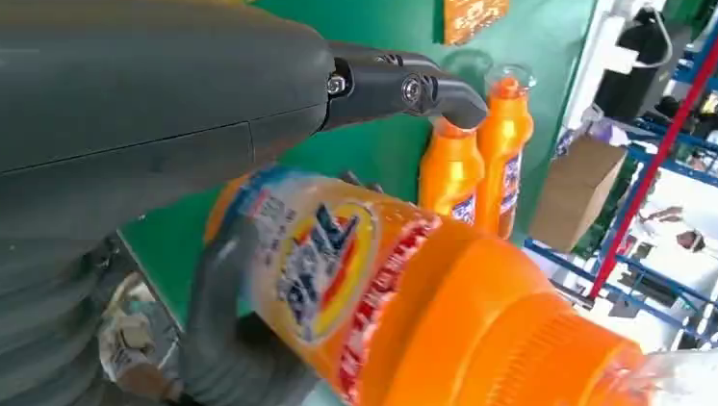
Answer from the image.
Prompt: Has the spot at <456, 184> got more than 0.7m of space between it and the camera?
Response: No.

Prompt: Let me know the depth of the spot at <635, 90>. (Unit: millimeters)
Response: Roughly 786mm.

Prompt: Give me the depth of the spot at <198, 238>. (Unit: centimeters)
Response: Roughly 30.3cm.

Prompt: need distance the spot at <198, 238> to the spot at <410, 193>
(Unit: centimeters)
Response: Roughly 25.3cm.

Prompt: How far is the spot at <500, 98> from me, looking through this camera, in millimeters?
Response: Roughly 471mm.

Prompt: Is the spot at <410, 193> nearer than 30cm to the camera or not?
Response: No.

